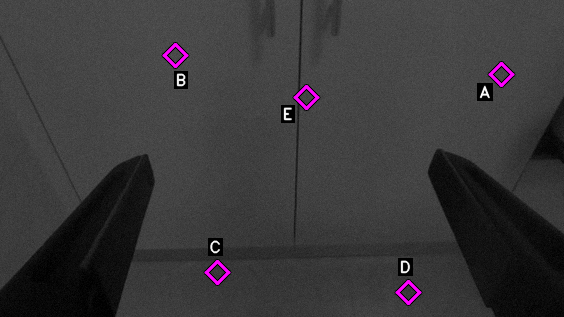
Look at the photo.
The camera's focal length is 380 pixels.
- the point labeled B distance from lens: 500 millimeters
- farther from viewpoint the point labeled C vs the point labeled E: The point labeled C
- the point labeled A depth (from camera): 557 millimeters
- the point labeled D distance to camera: 823 millimeters
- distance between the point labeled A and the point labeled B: 460 millimeters
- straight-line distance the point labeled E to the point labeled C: 499 millimeters
